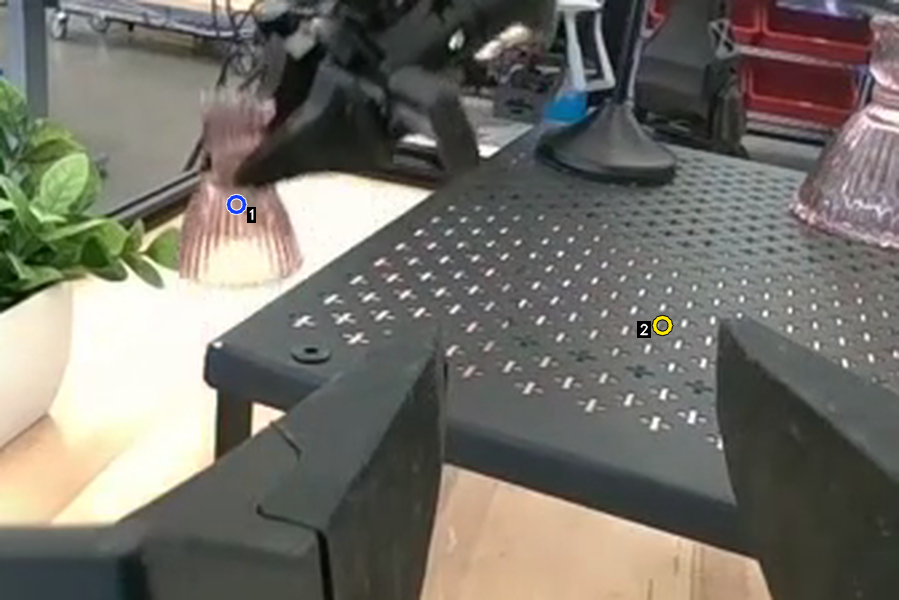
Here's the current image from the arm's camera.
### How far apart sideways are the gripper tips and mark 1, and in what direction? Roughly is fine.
15 cm left

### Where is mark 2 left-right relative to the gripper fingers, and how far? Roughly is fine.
4 cm right

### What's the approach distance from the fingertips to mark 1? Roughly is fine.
33 cm

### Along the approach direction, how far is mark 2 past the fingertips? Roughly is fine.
13 cm

